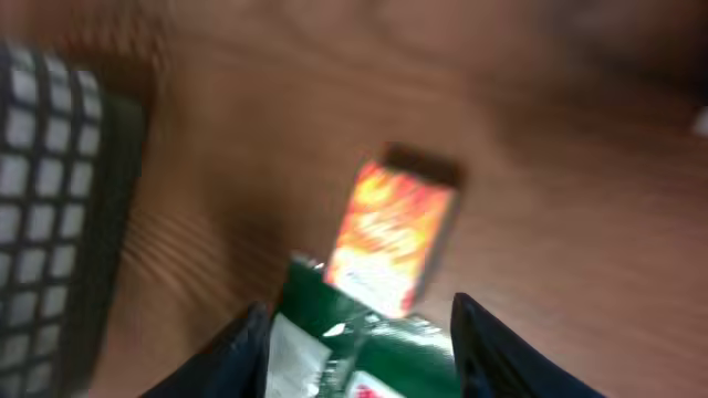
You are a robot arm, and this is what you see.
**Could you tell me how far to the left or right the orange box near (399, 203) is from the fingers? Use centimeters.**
3cm right, roughly.

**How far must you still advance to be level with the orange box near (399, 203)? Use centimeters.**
I'd say 11cm.

